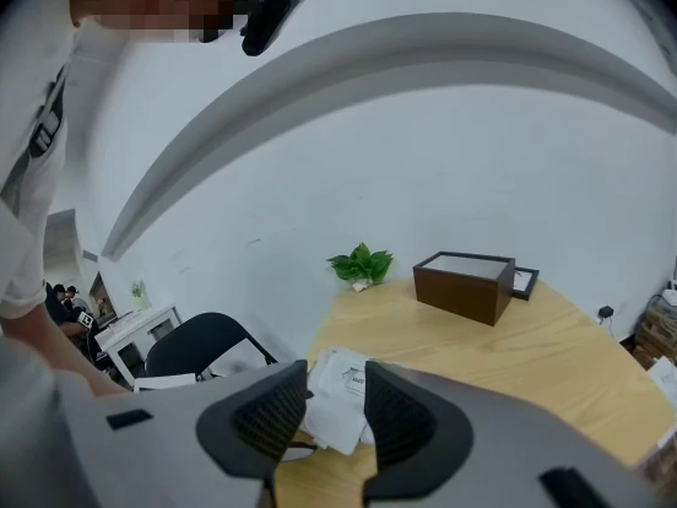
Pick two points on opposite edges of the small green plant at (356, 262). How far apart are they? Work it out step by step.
Actual span ≈ 21.4 cm
Edges: (329, 261), (390, 265)
Span in the image = √((390 − 329)² + (265 − 261)²) = 61 px
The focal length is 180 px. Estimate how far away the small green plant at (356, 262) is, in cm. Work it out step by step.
Depth = focal length × actual span / span in the image = 180 × 21.4 / 61 = 63.1 cm
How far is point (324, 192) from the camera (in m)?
0.597
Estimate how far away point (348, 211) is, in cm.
59.8
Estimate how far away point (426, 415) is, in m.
0.055
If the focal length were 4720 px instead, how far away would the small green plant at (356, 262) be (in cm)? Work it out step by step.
Depth = focal length × actual span / span in the image = 4720 × 21.4 / 61 = 1655.9 cm
